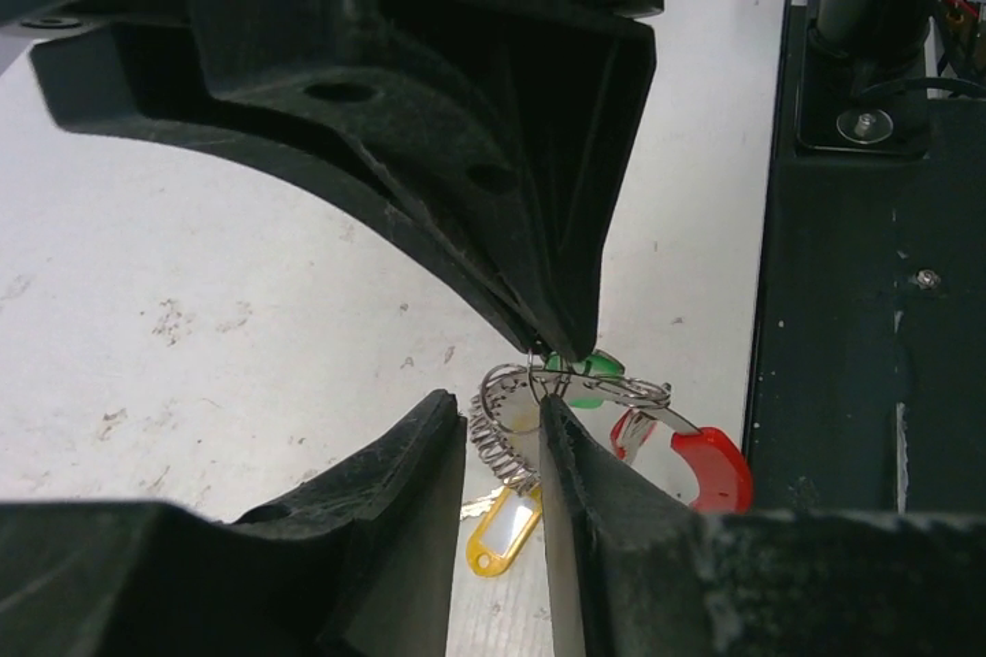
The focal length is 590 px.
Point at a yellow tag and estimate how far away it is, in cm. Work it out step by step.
Position in the image: (506, 527)
Edges: (485, 517), (525, 543)
Size in pixels = √((525 − 485)² + (543 − 517)²) = 48 px
Actual size ≈ 2.2 cm
Depth = focal length × actual size / size in pixels = 590 × 2.2 / 48 = 27.0 cm
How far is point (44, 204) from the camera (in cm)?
46.0
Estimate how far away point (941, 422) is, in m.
0.267
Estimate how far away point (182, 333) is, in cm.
37.2
